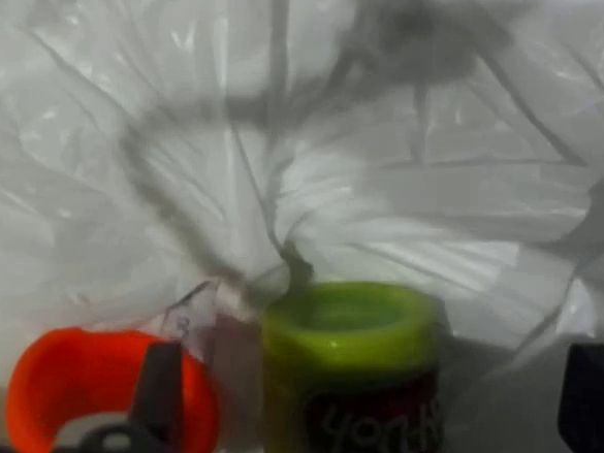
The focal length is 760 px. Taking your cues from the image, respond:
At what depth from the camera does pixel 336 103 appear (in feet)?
0.551

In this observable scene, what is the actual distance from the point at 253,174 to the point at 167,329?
1.84 inches

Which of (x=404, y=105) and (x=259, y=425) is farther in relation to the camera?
(x=259, y=425)

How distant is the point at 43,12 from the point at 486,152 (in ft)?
0.332

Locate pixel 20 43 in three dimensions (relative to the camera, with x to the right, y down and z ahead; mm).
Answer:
(-64, -41, 169)

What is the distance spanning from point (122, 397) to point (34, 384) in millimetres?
23

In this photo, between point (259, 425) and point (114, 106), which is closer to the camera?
point (114, 106)

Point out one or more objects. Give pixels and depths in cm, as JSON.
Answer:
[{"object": "red-orange-ended tub", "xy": [86, 358], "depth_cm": 18.7}, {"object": "yellow-green tub", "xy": [358, 409], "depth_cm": 15.9}]

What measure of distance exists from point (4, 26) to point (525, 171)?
0.391 feet

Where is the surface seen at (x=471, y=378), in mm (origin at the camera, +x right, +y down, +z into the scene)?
(41, 37, 186)

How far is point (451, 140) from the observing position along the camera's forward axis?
0.169 meters

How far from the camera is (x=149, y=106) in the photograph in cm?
17.1

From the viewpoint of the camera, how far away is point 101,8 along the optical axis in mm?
164

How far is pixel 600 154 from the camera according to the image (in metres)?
0.165

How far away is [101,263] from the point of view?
18.6 centimetres

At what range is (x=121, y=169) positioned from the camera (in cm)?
17.8

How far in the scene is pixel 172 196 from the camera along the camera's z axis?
17.8 centimetres
